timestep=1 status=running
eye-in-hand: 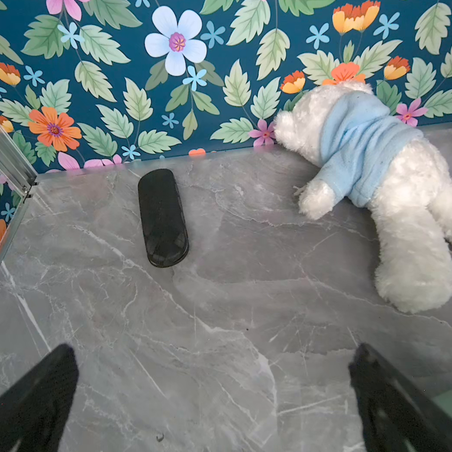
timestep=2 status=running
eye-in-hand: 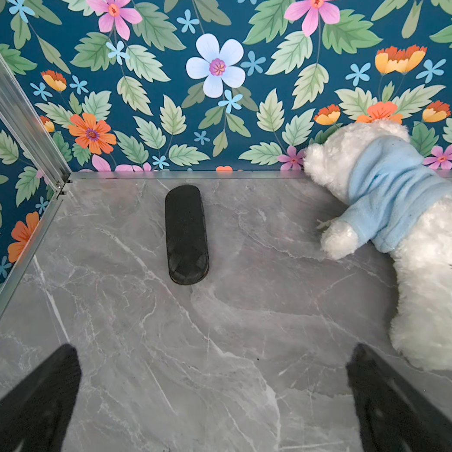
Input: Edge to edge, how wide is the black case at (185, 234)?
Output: 0.060 metres
